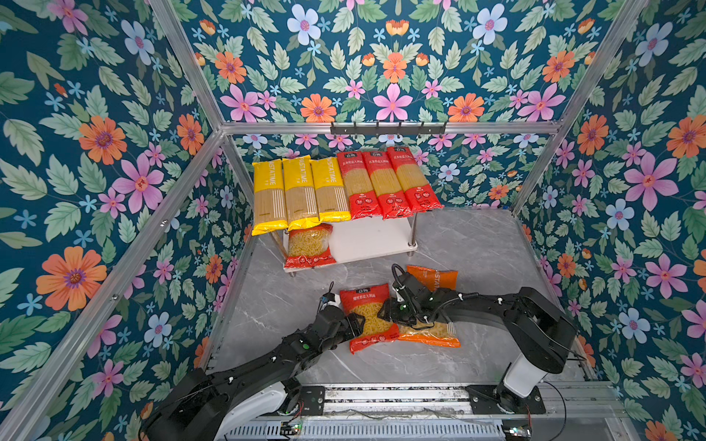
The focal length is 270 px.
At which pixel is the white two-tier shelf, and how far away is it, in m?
(352, 240), 1.024 m
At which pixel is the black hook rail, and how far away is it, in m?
(354, 130), 0.936 m
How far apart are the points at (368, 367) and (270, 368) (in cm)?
36.7
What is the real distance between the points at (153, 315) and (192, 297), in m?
0.15
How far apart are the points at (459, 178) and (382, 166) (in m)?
0.47
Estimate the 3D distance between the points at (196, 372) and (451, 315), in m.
0.51
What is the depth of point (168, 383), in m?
0.75
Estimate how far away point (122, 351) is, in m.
0.62
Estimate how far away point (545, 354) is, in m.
0.46
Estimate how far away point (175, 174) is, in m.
0.77
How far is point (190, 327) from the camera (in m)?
0.84
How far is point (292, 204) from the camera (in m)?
0.73
